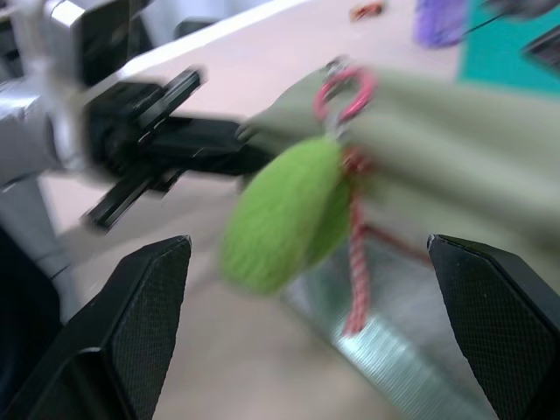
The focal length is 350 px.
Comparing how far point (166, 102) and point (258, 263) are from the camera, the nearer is point (258, 263).
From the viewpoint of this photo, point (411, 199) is 11.9 centimetres away.
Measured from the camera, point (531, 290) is 6.5 centimetres away.
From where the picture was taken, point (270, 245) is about 9.7 centimetres away.
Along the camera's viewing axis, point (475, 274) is 7.8 centimetres out.
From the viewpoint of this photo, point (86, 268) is 32.4 centimetres away.
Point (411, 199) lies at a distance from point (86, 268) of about 31.1 centimetres.
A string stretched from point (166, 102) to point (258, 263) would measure 14.5 centimetres.
